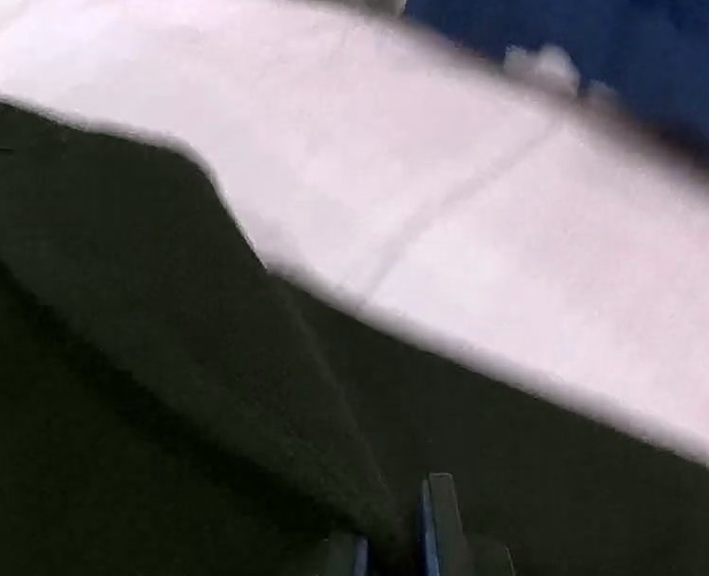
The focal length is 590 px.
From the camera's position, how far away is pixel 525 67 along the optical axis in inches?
11.94

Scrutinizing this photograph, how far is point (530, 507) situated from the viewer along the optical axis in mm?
173

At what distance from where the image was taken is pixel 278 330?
182mm

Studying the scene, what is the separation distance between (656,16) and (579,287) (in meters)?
0.135

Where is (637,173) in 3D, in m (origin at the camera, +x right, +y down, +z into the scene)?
(0.147, -0.063, 0.279)

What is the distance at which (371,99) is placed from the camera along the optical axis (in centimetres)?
31.9

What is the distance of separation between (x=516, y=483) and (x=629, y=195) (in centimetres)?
17.0

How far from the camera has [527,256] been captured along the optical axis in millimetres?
259

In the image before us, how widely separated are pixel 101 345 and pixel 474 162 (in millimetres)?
198

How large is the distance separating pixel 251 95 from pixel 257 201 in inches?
3.27

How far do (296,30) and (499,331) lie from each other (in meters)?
0.245

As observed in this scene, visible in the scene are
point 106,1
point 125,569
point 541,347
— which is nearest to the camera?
point 125,569

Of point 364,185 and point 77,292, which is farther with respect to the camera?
point 364,185

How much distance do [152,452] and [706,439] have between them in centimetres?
21.3

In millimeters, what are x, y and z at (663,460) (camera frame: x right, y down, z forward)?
(119, 65, 197)

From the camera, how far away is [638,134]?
29.2 cm

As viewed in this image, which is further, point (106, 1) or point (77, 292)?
point (106, 1)

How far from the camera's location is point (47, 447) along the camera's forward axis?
0.530 feet

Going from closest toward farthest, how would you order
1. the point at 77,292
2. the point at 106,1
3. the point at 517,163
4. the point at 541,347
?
the point at 77,292 → the point at 541,347 → the point at 517,163 → the point at 106,1

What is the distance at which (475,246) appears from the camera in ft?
0.866

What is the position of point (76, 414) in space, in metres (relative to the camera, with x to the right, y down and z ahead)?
(-0.089, 0.038, 0.169)

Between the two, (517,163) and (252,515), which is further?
(517,163)

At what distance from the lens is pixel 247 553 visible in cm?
14.0
